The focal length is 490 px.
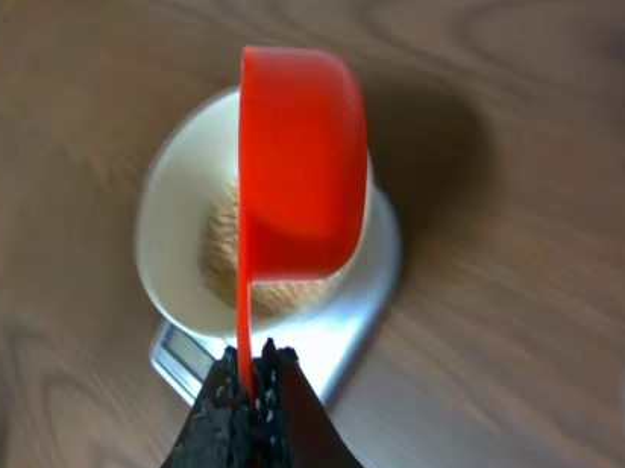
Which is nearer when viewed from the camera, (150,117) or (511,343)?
(511,343)

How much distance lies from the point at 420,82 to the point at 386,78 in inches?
1.16

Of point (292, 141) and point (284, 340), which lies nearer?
point (292, 141)

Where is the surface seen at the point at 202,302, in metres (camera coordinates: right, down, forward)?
(-0.078, 0.048, 0.342)

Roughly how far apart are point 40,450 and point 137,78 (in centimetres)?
41.7

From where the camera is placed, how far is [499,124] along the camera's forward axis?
0.350m

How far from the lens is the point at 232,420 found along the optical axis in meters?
0.073

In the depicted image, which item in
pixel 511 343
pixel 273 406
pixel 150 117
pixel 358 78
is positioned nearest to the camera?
pixel 273 406

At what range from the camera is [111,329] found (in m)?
0.460

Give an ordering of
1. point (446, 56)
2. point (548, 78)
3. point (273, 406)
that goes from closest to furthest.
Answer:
1. point (273, 406)
2. point (548, 78)
3. point (446, 56)

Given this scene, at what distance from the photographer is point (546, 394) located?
0.974ft

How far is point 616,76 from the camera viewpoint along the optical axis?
1.073 feet

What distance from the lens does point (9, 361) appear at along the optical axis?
0.520 metres

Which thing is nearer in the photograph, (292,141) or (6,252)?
(292,141)

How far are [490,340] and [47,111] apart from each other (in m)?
0.611

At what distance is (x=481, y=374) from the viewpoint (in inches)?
12.34

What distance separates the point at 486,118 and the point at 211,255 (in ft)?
0.711

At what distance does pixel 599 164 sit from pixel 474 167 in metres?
0.070

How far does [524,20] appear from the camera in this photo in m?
0.363

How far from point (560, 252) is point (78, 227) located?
18.22 inches

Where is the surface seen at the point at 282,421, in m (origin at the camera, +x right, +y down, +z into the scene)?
(-0.004, 0.026, 0.068)

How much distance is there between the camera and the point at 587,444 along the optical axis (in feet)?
0.930

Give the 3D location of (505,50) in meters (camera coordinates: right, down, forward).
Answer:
(0.133, -0.129, 0.362)
